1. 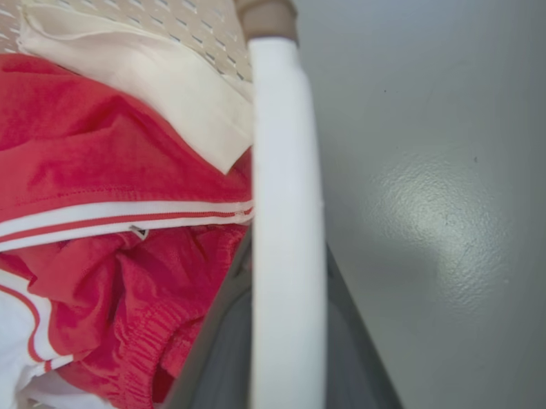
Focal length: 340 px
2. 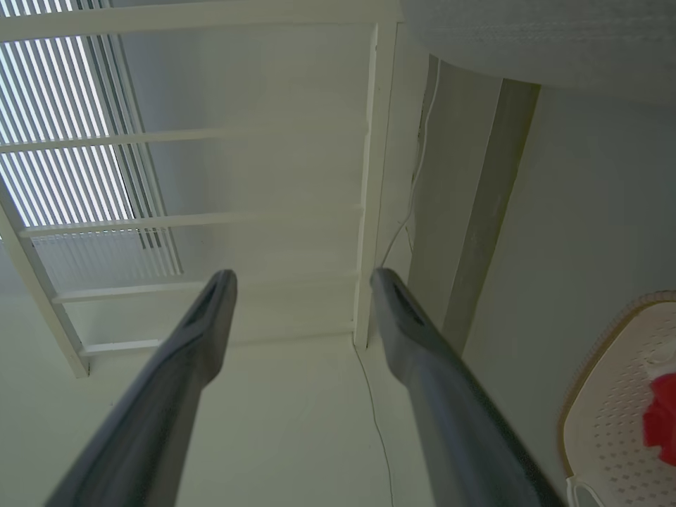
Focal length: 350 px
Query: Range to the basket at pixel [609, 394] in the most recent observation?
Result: Somewhere near 16.4 in.
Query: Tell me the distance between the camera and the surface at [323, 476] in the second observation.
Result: The camera is 36.6 in from the surface at [323, 476] in the second observation.
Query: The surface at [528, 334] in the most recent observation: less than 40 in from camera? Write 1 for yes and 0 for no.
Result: 1
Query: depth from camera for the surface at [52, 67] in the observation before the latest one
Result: It's roughly 6.9 in from the lens.
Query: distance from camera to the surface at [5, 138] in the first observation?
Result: 6.2 in, roughly.
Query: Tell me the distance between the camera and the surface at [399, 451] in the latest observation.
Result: 38.9 in, roughly.
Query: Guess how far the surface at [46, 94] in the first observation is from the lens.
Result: I'd estimate 6.5 in.
